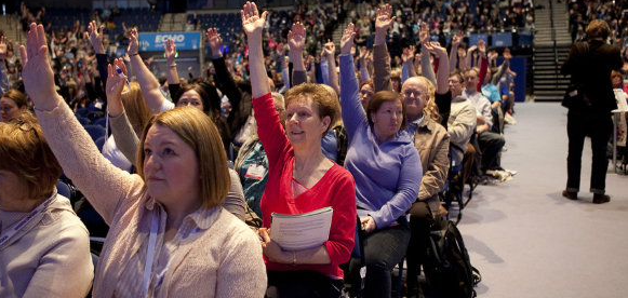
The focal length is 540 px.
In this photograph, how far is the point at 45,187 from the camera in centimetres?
161

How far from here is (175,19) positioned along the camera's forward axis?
28553 mm

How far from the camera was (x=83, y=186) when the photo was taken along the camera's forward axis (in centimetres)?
151

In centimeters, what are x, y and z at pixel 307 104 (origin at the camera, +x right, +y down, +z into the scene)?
(-3, -20, 237)

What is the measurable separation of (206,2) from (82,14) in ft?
21.8

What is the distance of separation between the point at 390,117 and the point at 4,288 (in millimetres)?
2159

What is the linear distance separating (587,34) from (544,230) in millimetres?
2193

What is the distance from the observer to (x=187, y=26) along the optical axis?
26292 mm

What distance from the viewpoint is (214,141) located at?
5.00 ft

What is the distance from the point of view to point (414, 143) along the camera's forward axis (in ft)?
12.1

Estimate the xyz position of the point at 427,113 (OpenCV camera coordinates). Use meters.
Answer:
(0.79, -0.25, 3.79)

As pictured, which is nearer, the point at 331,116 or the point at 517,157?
the point at 331,116

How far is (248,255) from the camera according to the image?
4.80 feet

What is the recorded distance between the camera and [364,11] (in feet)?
85.0

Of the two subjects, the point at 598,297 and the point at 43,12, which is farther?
the point at 43,12

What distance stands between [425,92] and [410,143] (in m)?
0.70

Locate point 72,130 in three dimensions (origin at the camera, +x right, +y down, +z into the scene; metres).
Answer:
(-0.68, -0.05, 1.49)

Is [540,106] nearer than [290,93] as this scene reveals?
No

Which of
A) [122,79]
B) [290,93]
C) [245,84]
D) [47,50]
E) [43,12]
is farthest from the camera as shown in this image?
[43,12]

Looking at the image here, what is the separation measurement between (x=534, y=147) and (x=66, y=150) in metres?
8.82

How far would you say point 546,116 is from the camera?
13522 millimetres

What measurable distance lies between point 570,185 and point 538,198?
0.34 meters

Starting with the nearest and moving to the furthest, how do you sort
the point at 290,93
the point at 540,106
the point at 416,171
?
the point at 290,93 → the point at 416,171 → the point at 540,106
